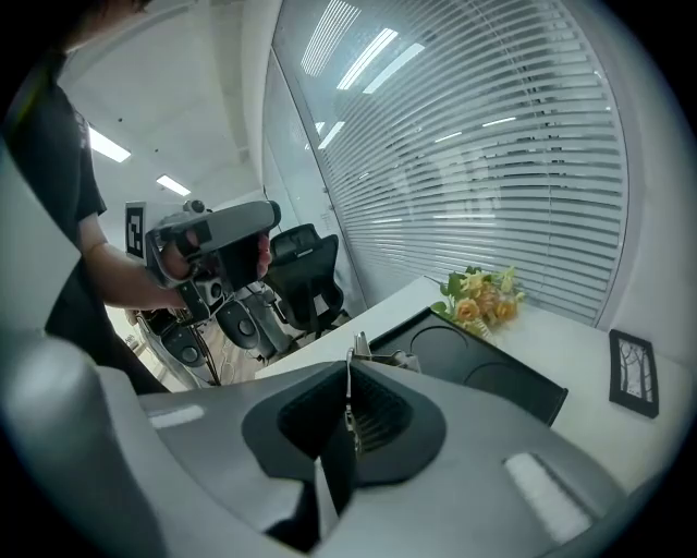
Query: How far would I have to move to get from the surface at (478, 262) to the surface at (338, 266) in a straight line?
Result: 103.3 centimetres
Query: Judging from the image, how far is the surface at (305, 172) from the surface at (448, 222)?
Result: 102.8 centimetres
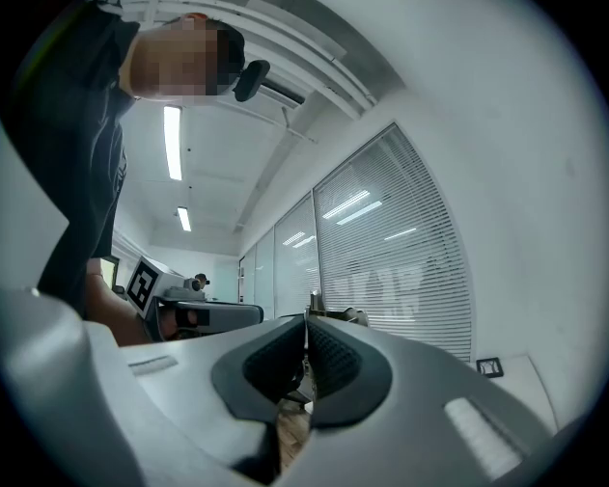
Query: How far would I have to move to get from the surface at (226, 182) to the surface at (279, 279) in a straight line?
Result: 225.8 centimetres
Query: Judging from the image, how far is the surface at (248, 250) from the surface at (262, 296)?
Result: 167.6 centimetres
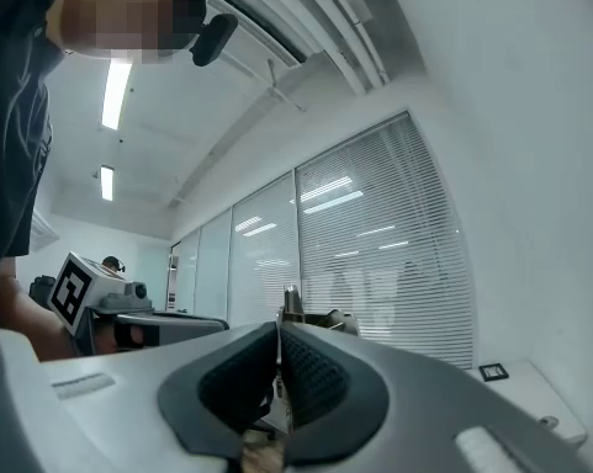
Query: How far would I have to move to get from the surface at (245, 79) to the surface at (414, 232) in a straight line?
Result: 216.2 centimetres
Query: Judging from the image, how far is the surface at (228, 319) from the surface at (163, 272)?
Result: 335.8 centimetres
